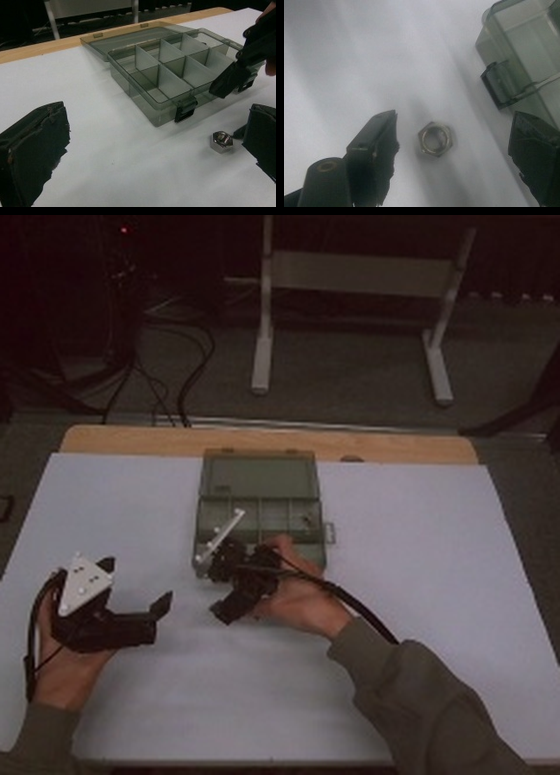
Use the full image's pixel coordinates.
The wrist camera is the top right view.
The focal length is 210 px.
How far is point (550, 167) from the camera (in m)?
0.07
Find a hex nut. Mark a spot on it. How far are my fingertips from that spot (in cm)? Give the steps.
Where the fingertips would meet: pixel (449, 127), depth ≈ 11.2 cm
Hex nut: pixel (435, 139), depth ≈ 13.0 cm
Forward = object depth - fingertip depth = 13.0 - 11.2 = 1.8 cm
Right of the fingertips ≈ -0.7 cm
Down from the fingertips ≈ 0.8 cm
Distance = √(forward² + right² + down²) = √(1.8² + (-0.7)² + 0.8²) = 2.1 cm
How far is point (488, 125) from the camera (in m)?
0.14
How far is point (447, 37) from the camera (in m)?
0.15
